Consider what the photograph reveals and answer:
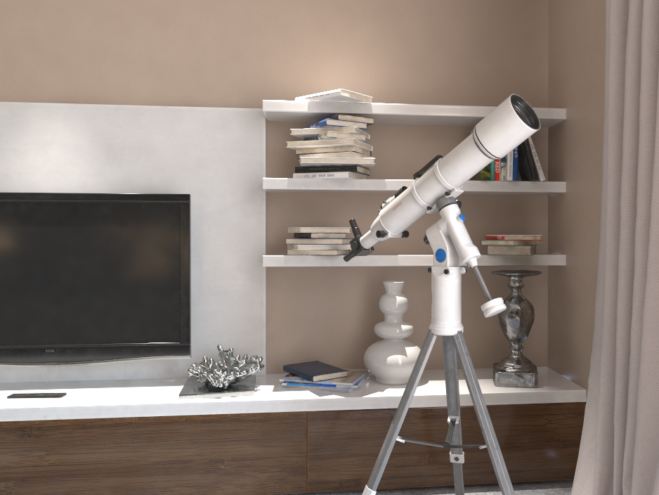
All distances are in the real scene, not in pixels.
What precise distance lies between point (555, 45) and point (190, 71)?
5.52 feet

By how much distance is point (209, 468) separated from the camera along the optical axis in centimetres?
245

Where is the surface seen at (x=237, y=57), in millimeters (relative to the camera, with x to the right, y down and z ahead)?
(-410, -862, 2861)

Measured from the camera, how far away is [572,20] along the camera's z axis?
258cm

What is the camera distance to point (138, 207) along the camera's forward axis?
106 inches

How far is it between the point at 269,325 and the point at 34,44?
160 cm

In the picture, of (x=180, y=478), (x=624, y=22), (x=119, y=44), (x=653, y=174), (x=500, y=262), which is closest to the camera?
(x=653, y=174)

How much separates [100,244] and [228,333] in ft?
2.14

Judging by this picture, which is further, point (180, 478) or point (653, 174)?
point (180, 478)

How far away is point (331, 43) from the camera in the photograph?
9.39 feet

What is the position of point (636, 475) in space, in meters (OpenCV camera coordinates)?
(0.80, 0.60, 1.54)

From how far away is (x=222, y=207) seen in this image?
2.83 m

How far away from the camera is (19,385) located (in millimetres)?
2789

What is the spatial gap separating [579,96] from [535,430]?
1405mm

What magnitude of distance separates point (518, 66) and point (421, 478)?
1.91m

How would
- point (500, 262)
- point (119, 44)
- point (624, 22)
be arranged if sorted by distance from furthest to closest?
point (119, 44) > point (500, 262) > point (624, 22)

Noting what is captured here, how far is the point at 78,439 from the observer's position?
2.44 m

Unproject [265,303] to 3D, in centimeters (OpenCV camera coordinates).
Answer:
(-28, 25, 284)

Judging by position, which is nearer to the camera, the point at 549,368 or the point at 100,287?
the point at 100,287

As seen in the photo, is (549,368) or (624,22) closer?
(624,22)

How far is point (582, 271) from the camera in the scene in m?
2.49

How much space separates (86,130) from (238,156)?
0.65 metres

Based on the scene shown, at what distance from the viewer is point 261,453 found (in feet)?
8.02
